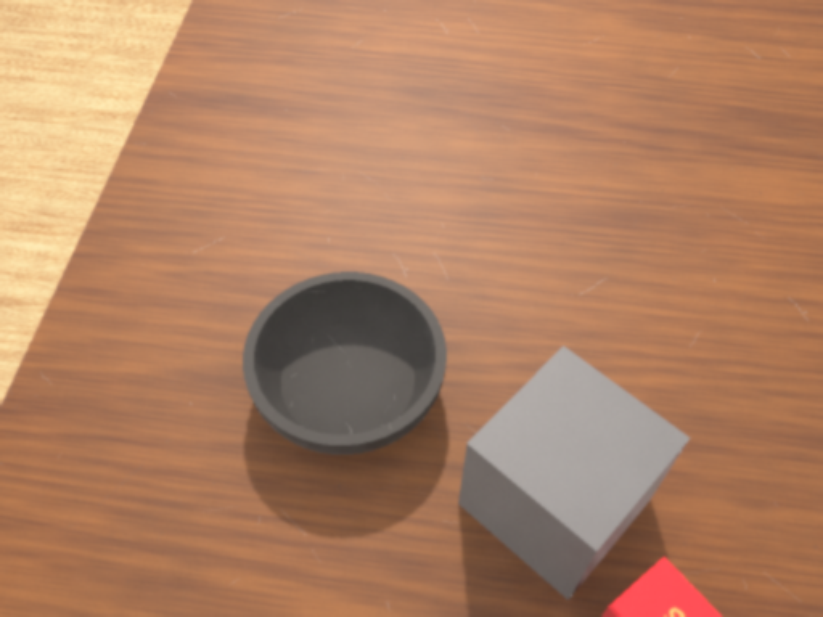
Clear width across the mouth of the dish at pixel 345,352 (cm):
7 centimetres
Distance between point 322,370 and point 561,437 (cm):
10 centimetres
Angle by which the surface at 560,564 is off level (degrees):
90°
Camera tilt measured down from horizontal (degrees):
55°
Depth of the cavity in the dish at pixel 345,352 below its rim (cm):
2 centimetres
